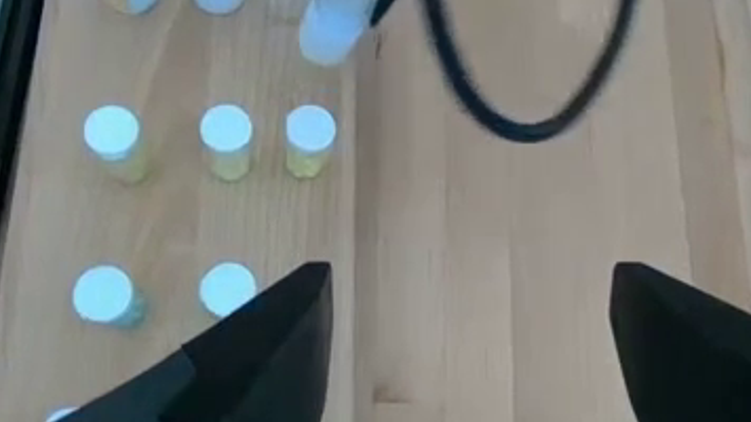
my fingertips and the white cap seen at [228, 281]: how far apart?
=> 24.6 centimetres
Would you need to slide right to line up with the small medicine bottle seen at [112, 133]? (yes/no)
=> No
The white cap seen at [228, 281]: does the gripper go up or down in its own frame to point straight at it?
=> Down
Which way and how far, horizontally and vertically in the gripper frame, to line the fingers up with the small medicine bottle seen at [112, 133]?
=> 15.5 centimetres left and 4.2 centimetres down
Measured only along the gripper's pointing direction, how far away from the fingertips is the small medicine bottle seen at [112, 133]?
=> 23.6 centimetres
